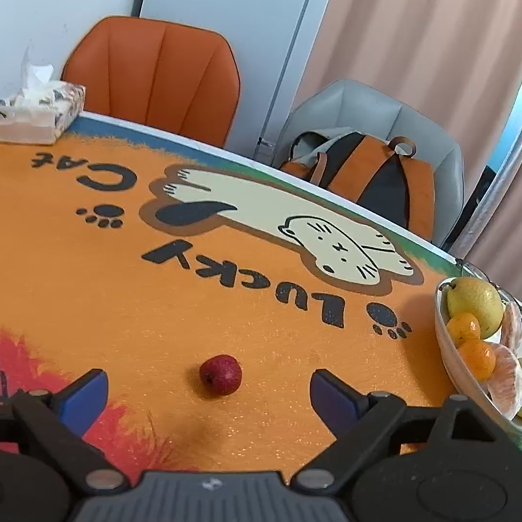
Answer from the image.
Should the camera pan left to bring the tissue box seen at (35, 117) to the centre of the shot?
yes
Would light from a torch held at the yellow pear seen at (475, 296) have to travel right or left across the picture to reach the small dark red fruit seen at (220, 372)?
left
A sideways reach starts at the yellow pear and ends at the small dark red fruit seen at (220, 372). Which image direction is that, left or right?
left
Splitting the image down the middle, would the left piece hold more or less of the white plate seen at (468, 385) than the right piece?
less
